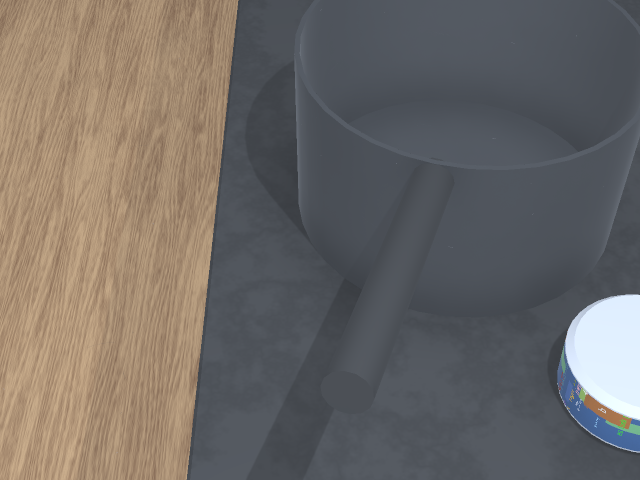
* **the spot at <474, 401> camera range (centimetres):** 63.4
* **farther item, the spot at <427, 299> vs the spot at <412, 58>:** spot at <412, 58>
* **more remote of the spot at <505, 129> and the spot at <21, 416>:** spot at <21, 416>
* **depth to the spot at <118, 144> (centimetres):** 182.8
